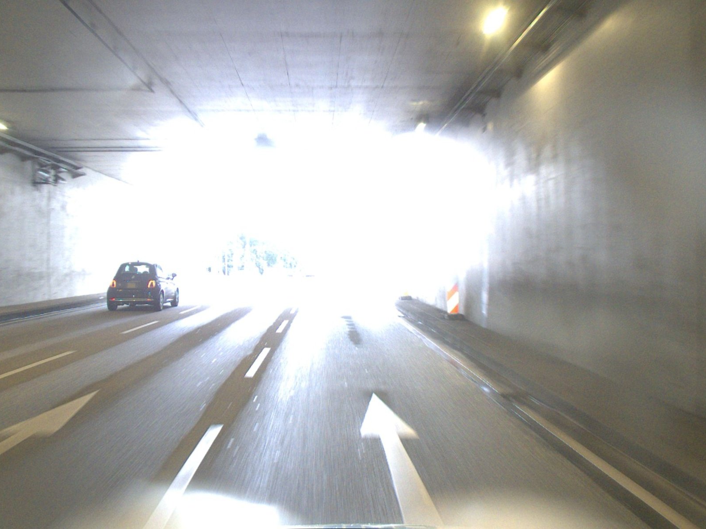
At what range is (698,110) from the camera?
6.57 metres

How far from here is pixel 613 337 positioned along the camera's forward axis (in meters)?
8.53

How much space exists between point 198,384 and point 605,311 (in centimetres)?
511

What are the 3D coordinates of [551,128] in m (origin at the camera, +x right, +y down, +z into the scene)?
(3.00, -1.96, 10.80)

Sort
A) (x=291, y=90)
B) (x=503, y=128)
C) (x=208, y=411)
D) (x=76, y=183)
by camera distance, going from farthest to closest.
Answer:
(x=76, y=183), (x=291, y=90), (x=503, y=128), (x=208, y=411)

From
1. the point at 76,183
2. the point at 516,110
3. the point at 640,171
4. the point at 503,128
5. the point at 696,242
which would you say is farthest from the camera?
the point at 76,183

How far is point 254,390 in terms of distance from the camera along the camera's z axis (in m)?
8.40

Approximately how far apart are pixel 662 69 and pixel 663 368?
2886 mm

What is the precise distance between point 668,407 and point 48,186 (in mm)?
21698

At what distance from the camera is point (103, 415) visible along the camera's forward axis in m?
7.08

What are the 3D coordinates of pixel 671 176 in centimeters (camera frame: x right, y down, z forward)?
(316, -83, 710)

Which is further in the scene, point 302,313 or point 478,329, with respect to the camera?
point 302,313

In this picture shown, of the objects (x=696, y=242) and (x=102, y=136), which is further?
(x=102, y=136)

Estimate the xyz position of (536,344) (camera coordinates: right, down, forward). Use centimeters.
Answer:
(293, 121, 1141)

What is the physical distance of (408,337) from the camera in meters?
14.2

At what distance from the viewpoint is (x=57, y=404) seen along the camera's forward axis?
7606mm

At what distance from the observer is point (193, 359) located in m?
11.0

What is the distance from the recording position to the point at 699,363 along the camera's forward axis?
6.62 metres

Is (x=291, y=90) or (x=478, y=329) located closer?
(x=478, y=329)

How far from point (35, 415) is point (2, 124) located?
13.4 m

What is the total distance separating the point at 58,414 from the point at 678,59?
6958 mm

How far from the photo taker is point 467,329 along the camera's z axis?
14.1 metres

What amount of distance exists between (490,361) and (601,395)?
347 centimetres
